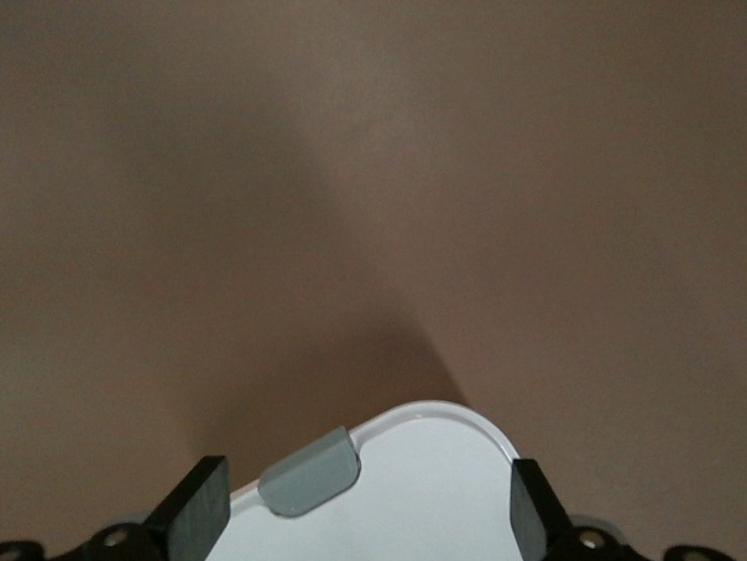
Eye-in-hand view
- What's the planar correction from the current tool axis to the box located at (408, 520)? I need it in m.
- right by 0.016 m, down by 0.084 m
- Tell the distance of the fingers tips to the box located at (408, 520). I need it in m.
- roughly 0.151 m
